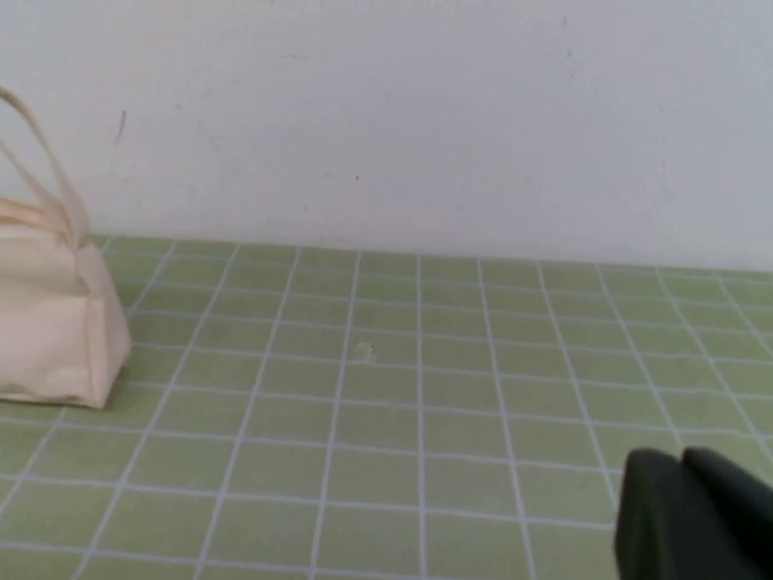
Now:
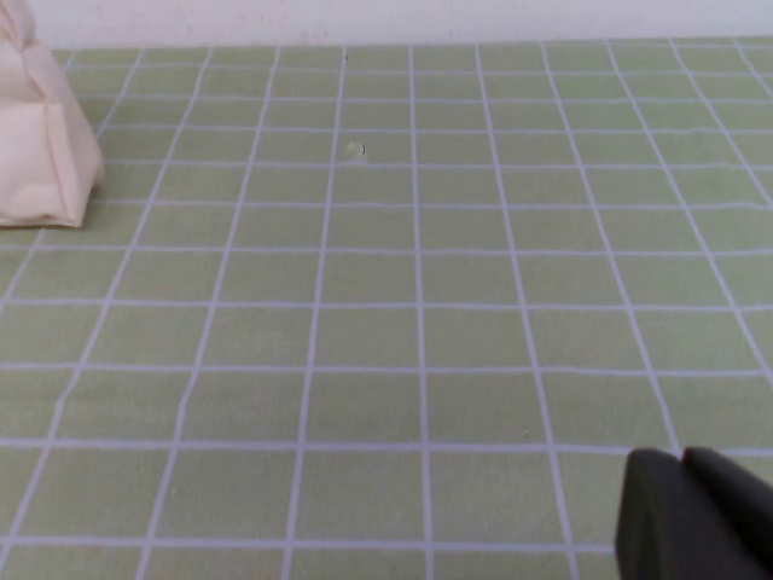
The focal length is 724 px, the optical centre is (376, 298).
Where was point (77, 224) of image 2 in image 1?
[100, 406]
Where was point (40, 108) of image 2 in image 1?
[83, 301]
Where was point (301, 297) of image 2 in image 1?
[307, 493]
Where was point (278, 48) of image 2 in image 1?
[298, 248]
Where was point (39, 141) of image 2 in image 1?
[78, 327]
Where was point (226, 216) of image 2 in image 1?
[240, 405]
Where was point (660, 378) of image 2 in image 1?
out of view
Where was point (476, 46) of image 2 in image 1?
[478, 260]
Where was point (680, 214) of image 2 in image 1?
[669, 436]
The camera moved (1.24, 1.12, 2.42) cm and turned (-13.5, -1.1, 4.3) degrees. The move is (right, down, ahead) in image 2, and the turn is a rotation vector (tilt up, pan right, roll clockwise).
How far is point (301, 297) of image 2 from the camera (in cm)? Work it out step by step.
Match in image 1: (307, 493)
Lens distortion: small
Without the rotation = (307, 493) rotated by (13.5, 1.1, -4.3) degrees = (331, 322)
Shift in x = 331 - 301 = 30 px
Pixels from centre = 331 - 376 = -45 px
Depth = (focal length × move right - pixels from centre × move ahead) / shift = (724 × 1.24 - (-45) × 2.42) / 30 = (897.76 - (-108.9)) / 30 = 1006.66 / 30 = 33.6 cm
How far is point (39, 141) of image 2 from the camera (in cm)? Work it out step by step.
Match in image 1: (78, 327)
Lens distortion: small
Without the rotation = (78, 327) rotated by (13.5, 1.1, -4.3) degrees = (86, 177)
Shift in x = 86 - 39 = 47 px
Pixels from centre = 86 - 376 = -290 px
Depth = (focal length × move right - pixels from centre × move ahead) / shift = (724 × 1.24 - (-290) × 2.42) / 47 = (897.76 - (-701.8)) / 47 = 1599.56 / 47 = 34.0 cm
